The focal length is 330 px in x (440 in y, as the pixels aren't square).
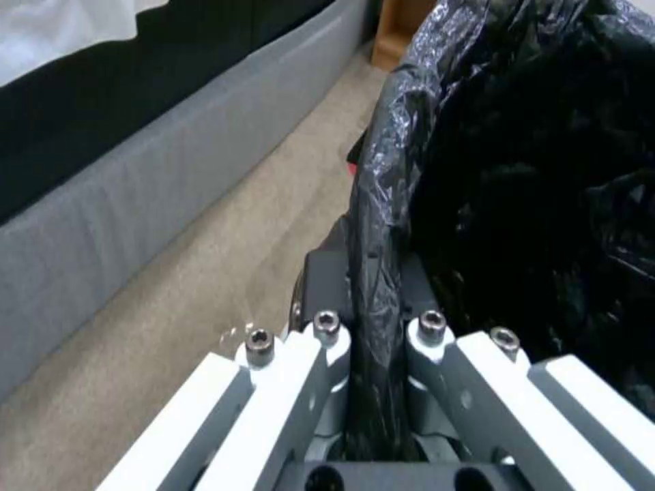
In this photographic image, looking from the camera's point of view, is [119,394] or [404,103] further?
[119,394]

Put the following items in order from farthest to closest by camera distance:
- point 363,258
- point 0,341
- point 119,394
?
point 119,394
point 0,341
point 363,258

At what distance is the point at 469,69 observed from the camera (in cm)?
14.2

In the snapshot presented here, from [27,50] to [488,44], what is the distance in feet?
1.08

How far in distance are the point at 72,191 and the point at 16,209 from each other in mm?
55

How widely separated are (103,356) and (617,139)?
0.57m

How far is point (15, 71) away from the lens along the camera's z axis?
257 millimetres

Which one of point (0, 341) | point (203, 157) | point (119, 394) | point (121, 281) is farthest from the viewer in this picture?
point (203, 157)

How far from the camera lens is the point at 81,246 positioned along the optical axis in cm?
41.2

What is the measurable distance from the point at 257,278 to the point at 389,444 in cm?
52.5

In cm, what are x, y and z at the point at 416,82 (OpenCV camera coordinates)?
(3.3, -4.5, 12.1)

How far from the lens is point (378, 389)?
0.09 metres

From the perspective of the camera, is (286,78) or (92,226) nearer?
(92,226)

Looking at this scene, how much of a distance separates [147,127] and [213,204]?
0.22 metres

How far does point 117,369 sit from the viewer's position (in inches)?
17.98

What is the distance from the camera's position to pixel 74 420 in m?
0.41

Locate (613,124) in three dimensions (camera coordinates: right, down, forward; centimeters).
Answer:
(14.4, -4.5, 16.6)

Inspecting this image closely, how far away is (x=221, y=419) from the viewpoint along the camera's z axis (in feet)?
0.24

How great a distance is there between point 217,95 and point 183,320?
0.28m

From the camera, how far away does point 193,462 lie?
6.5cm

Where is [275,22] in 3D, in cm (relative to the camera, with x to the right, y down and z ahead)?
(-10.7, -34.7, 69.2)

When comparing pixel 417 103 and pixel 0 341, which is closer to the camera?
pixel 417 103

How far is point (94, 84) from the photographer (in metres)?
0.36
